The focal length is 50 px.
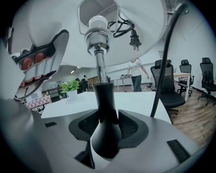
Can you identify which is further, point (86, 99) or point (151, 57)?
point (151, 57)

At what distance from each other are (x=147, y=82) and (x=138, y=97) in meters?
3.893

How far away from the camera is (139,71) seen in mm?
1321

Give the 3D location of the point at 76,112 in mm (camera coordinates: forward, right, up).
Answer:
(250, -187, -156)

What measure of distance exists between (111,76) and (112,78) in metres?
0.156

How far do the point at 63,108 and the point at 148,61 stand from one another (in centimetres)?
430.9

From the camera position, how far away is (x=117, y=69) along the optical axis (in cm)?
413.4

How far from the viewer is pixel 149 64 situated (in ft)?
9.122

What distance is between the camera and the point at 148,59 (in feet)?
8.976

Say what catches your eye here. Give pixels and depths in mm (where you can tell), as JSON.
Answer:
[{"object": "walking person", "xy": [137, 73], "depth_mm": 1332}, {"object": "chrome stem", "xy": [99, 67]}]

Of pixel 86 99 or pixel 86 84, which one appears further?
pixel 86 84

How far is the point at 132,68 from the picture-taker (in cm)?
141.3

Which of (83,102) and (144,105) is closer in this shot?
(144,105)

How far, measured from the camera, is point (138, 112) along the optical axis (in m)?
0.173

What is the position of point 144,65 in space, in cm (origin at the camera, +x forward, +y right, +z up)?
(299.6, 254.5, 141.7)

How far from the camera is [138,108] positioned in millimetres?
197

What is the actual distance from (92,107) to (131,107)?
0.705 ft

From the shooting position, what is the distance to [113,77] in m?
4.527
